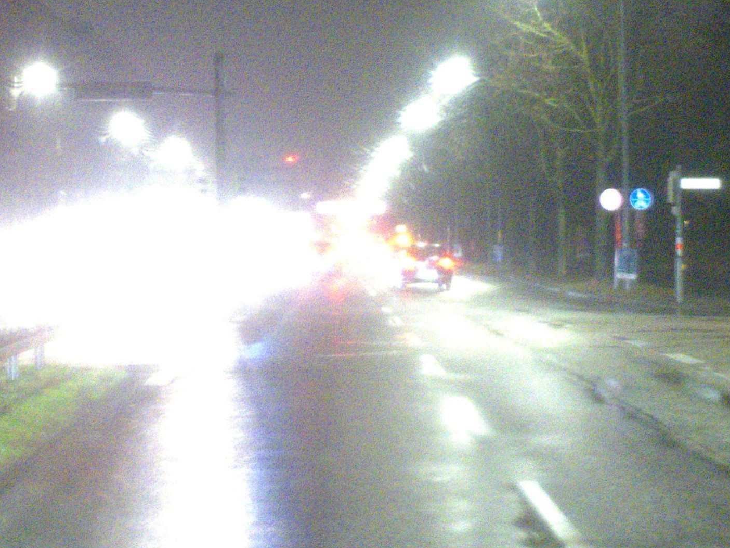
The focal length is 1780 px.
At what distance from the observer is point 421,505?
10.8 m

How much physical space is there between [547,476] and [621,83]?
4711cm

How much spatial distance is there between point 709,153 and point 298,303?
1168 cm

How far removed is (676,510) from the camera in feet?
34.6

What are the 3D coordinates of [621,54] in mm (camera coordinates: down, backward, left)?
(-7191, -58744, -8442)

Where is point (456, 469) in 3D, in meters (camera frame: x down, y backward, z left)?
(1.35, -12.46, -0.64)

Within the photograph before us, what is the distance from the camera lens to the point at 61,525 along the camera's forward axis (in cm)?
985

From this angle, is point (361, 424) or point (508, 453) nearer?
point (508, 453)

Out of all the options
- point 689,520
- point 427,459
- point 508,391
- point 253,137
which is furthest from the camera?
point 253,137

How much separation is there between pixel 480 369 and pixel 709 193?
26256 mm

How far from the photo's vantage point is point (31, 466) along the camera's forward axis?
11.6 meters

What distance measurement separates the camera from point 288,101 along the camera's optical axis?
42116 mm

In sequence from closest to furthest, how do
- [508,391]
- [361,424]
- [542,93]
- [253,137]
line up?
[361,424], [508,391], [253,137], [542,93]

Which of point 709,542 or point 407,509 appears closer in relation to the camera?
point 709,542

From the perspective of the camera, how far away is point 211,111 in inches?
1652

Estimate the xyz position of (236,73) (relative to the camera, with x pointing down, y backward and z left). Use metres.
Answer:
(-5.08, -45.31, 3.26)

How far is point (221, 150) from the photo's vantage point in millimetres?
42105

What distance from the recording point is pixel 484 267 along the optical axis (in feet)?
188

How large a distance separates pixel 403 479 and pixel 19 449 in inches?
100

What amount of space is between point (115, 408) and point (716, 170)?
32.8 meters

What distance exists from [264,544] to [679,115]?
147 ft

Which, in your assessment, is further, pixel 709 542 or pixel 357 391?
pixel 357 391

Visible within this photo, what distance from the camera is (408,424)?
15174 mm
